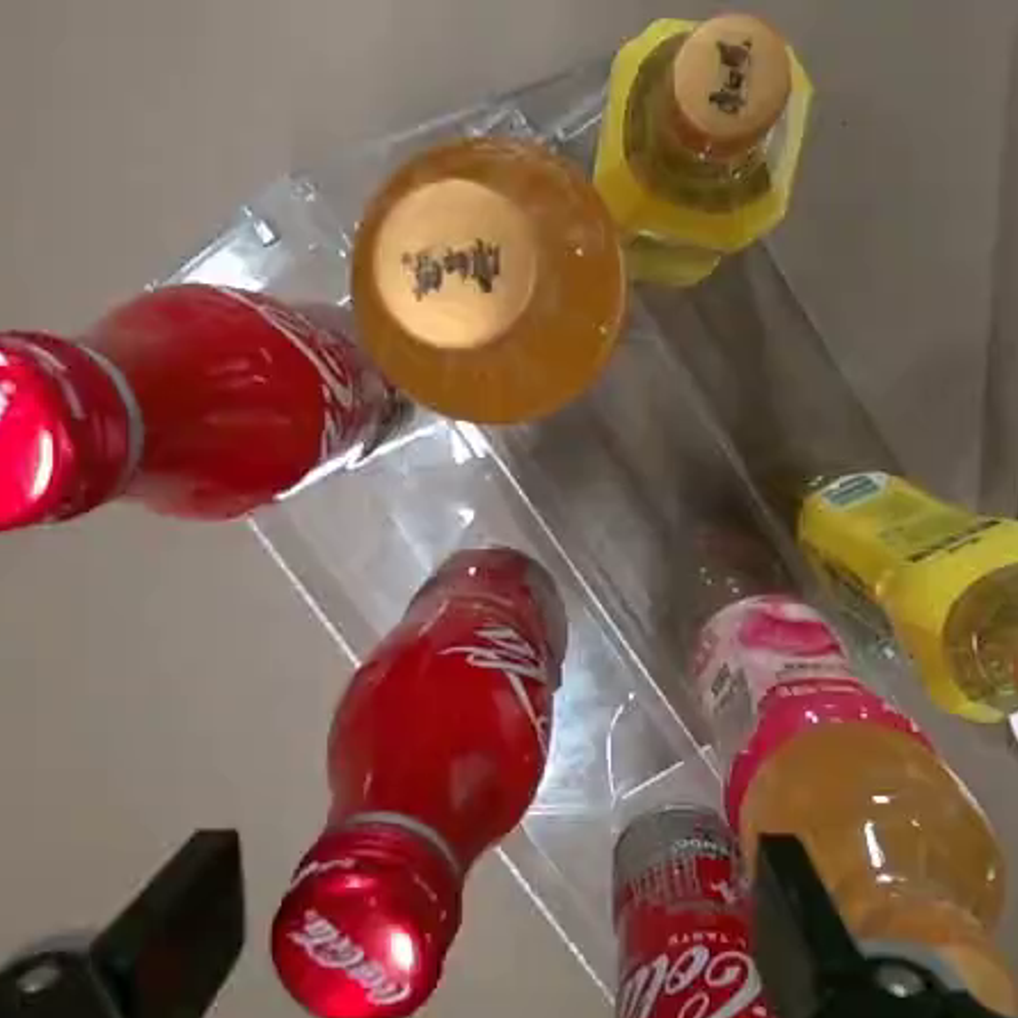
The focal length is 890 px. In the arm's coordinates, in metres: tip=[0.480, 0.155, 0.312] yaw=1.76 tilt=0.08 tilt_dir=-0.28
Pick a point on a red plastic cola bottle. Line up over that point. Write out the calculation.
Red plastic cola bottle: pixel (435, 742)
Spot straight below the gripper: (519, 772)
Gap right in the image ≈ -0.015 m
Gap up in the image ≈ 0.010 m
Image right, in the arm's axes = (cos(yaw), sin(yaw)) = (cos(1.76), sin(1.76)) = (-0.188, 0.982)
Image up, in the arm's axes = (-sin(yaw), cos(yaw)) = (-0.982, -0.188)
Move = gap right × image right + gap up × image up = -0.015 × (-0.188, 0.982) + 0.010 × (-0.982, -0.188) = (-0.007, -0.017) m
Goal = tip + move = (0.480, 0.155) + (-0.007, -0.017) = (0.473, 0.138) m
Distance to move = √((-0.007)² + (-0.017)²) = 0.018 m
Lined up to begin with (within 0.02 m)? 0.018 < 0.02, so yes
